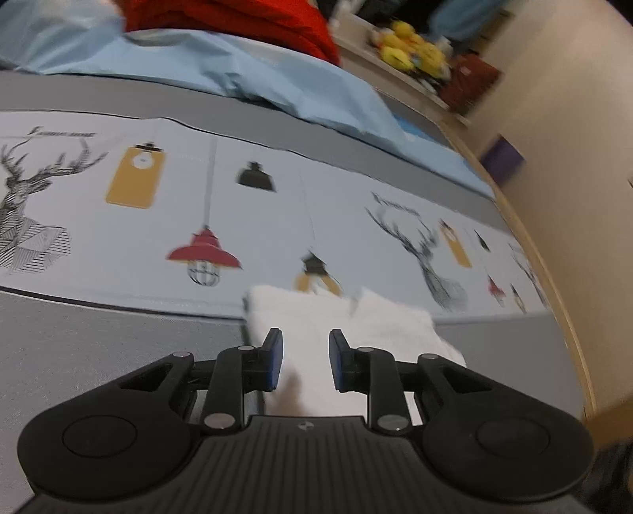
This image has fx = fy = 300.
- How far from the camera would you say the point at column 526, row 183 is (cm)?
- approx. 119.3 cm
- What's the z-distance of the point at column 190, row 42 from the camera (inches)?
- approx. 18.6 in
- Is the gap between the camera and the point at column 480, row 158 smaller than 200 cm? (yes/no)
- yes
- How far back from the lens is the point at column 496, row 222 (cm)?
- approx. 88.2 cm
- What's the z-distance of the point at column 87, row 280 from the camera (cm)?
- approx. 22.0 cm
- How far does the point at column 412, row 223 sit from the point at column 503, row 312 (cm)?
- approx. 29.6 cm
